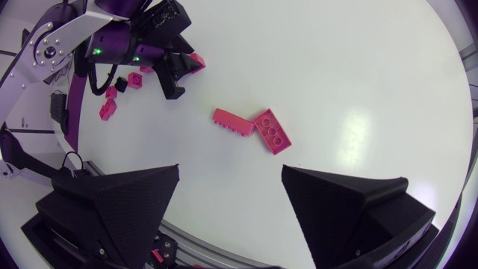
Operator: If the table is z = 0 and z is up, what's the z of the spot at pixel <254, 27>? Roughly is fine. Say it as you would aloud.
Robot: zero inches
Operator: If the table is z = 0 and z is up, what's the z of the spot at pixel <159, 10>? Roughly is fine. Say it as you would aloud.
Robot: six inches
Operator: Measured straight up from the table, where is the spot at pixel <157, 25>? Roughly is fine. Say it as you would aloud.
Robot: six inches
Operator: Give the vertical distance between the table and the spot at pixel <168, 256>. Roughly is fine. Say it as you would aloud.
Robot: two inches
